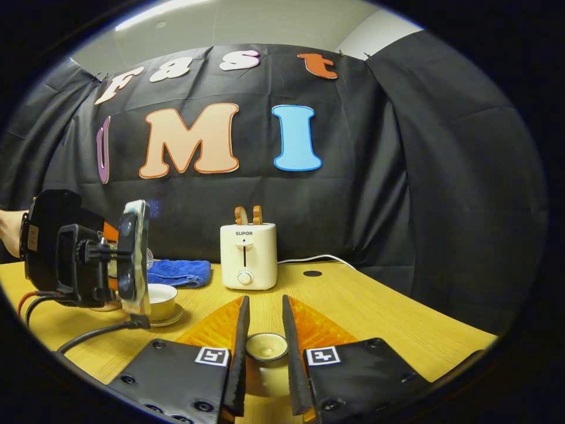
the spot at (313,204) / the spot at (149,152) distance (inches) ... 24.7
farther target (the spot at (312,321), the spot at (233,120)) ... spot at (233,120)
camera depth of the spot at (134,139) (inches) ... 20.2
